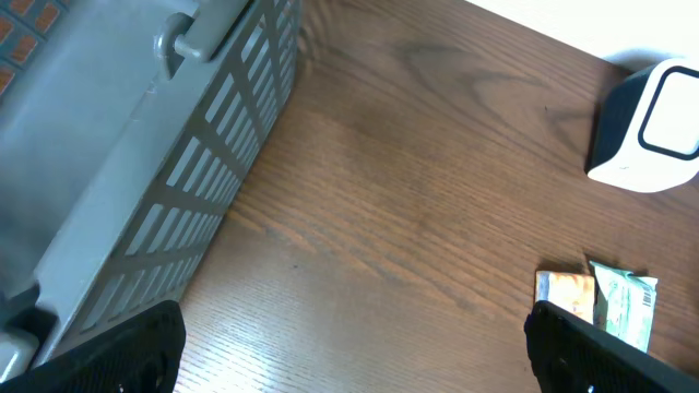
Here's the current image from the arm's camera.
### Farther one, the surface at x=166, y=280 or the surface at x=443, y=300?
surface at x=443, y=300

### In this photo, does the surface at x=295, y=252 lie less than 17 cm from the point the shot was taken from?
no

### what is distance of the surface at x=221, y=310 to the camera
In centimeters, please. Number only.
35.1

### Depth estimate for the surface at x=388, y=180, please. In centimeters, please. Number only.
38.9

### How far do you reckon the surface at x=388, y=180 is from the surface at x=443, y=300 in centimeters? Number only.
14.3

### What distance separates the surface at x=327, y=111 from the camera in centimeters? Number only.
39.1

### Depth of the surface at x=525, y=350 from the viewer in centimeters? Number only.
38.5

